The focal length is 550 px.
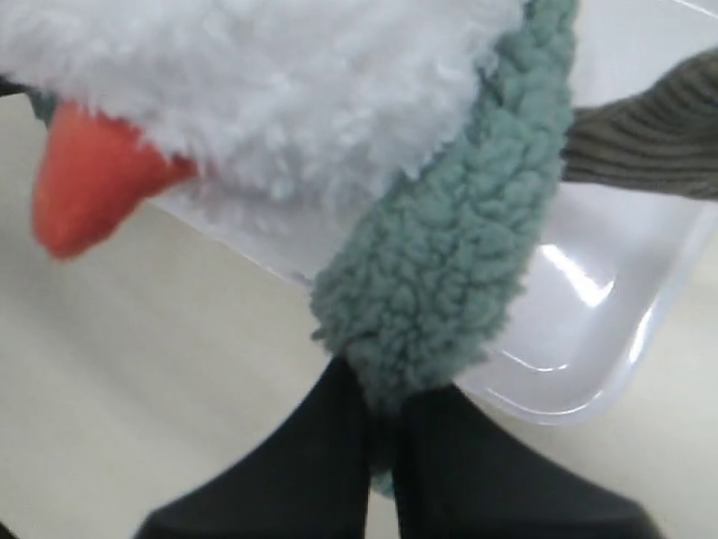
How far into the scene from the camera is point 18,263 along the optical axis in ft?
0.918

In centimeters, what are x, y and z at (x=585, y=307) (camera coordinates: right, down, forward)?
(9.1, 2.4, 22.3)

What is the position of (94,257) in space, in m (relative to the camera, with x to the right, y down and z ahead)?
(-0.127, 0.005, 0.269)

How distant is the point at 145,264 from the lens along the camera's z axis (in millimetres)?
262

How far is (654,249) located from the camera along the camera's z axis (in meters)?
0.219

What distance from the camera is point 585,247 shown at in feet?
0.740

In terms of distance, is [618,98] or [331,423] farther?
[618,98]

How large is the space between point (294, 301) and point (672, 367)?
0.505 feet

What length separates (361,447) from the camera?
0.079 m

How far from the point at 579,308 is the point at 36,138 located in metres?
0.272

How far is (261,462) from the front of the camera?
0.227ft

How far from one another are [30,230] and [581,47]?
0.272 meters

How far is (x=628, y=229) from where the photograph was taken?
0.222m

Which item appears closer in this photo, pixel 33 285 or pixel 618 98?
pixel 618 98

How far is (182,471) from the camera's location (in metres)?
0.250

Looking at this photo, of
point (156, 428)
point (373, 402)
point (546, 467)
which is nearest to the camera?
point (546, 467)

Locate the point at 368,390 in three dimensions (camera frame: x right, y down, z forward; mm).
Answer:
(2, 24, 94)

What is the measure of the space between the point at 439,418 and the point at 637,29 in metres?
0.212

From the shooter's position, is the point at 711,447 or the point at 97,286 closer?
the point at 711,447

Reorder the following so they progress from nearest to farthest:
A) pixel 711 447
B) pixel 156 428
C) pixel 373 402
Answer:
pixel 373 402 < pixel 711 447 < pixel 156 428

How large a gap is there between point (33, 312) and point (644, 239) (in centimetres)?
28.0

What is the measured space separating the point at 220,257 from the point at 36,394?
0.114 m

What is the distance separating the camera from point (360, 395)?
90 mm
